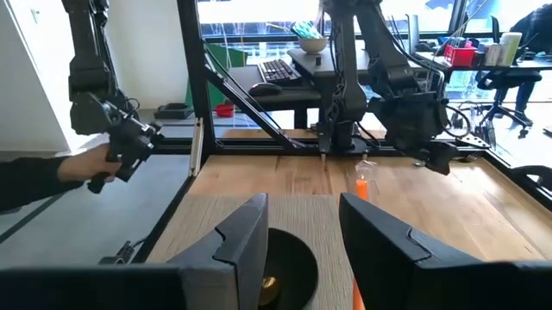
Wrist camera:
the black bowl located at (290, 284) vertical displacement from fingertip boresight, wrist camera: down by 9 inches
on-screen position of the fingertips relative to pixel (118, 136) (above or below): below
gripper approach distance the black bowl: 8 inches
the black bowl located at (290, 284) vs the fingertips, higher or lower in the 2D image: lower
